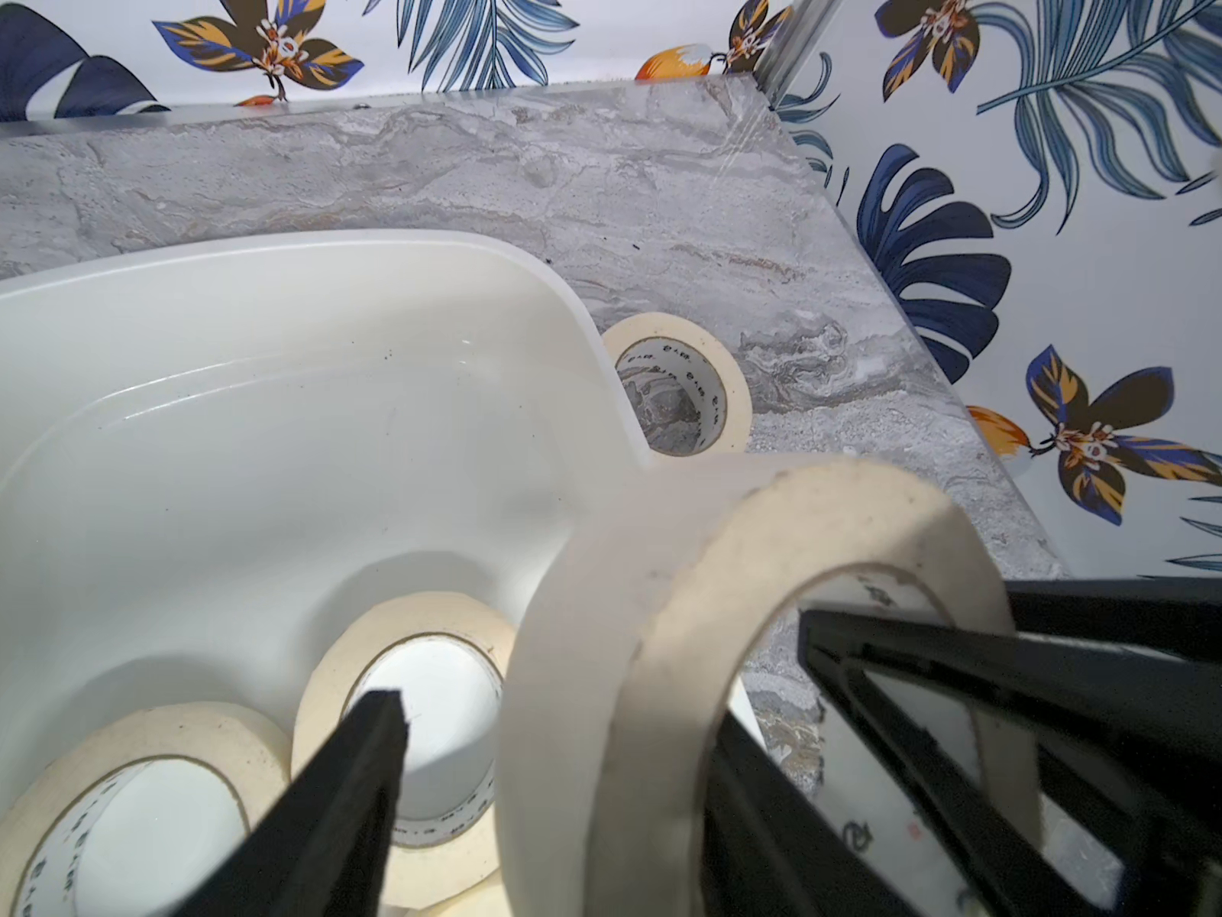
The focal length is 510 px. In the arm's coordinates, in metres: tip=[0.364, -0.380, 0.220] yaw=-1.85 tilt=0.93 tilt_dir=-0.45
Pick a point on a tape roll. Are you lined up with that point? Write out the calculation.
Tape roll: pixel (445, 848)
Going straight down, the gripper lands at: (456, 700)
Gap right in the image ≈ -0.004 m
Gap up in the image ≈ -0.053 m
Image right, in the arm's axes = (cos(yaw), sin(yaw)) = (cos(-1.85), sin(-1.85)) = (-0.276, -0.961)
Image up, in the arm's axes = (-sin(yaw), cos(yaw)) = (0.961, -0.276)
Move = gap right * image right + gap up * image up = -0.004 * (-0.276, -0.961) + (-0.053) * (0.961, -0.276) = (-0.050, 0.018) m
New position = tip + move = (0.364, -0.380) + (-0.050, 0.018) = (0.314, -0.362) m
Length of the move = sqrt((-0.050)^2 + 0.018^2) = 0.053 m
Lined up (within 0.02 m)? 0.053 >= 0.02, so no
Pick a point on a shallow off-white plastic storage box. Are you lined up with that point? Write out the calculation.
Shallow off-white plastic storage box: pixel (145, 460)
Going straight down, the gripper lands at: (456, 700)
Gap right in the image ≈ -0.179 m
Gap up in the image ≈ 0.113 m
Image right, in the arm's axes = (cos(yaw), sin(yaw)) = (cos(-1.85), sin(-1.85)) = (-0.276, -0.961)
Image up, in the arm's axes = (-sin(yaw), cos(yaw)) = (0.961, -0.276)
Move = gap right * image right + gap up * image up = -0.179 * (-0.276, -0.961) + 0.113 * (0.961, -0.276) = (0.158, 0.141) m
New position = tip + move = (0.364, -0.380) + (0.158, 0.141) = (0.522, -0.239) m
Length of the move = sqrt(0.158^2 + 0.141^2) = 0.212 m
Lined up (within 0.02 m)? 0.212 >= 0.02, so no
